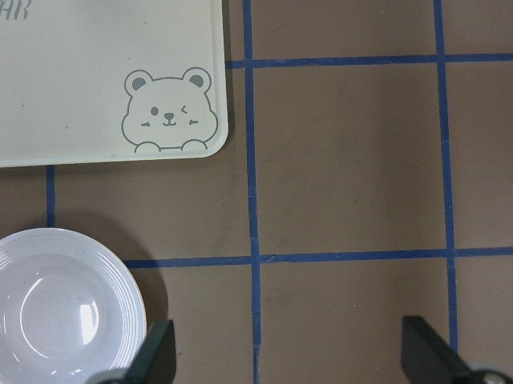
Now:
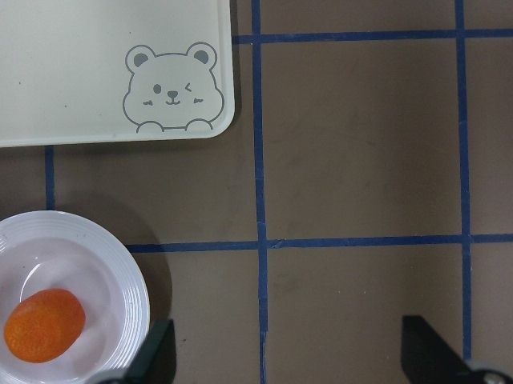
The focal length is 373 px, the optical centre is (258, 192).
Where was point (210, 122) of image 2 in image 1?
[205, 142]
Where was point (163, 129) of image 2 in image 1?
[160, 149]
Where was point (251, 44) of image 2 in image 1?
[243, 69]
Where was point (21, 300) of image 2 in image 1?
[21, 315]
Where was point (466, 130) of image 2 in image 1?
[449, 148]
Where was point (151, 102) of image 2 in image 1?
[148, 124]
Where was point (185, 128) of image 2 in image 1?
[181, 148]
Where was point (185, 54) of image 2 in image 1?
[181, 78]
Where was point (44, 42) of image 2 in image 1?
[47, 67]
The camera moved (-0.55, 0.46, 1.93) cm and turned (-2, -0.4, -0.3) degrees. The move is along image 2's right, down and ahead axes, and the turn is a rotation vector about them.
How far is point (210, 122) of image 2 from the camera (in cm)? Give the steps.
Match in image 1: (205, 142)
Lens distortion: small
Corrected for the turn = (205, 142) rotated by (2, 0.4, 0.3) degrees = (208, 128)
Shift in y = 128 - 122 = 6 px, too small to triangulate
Estimated depth: about 43.1 cm
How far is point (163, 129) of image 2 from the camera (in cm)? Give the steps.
Match in image 1: (160, 149)
Lens distortion: small
Corrected for the turn = (160, 149) rotated by (2, 0.4, 0.3) degrees = (163, 135)
Shift in y = 135 - 129 = 6 px, too small to triangulate
Estimated depth: about 43.1 cm
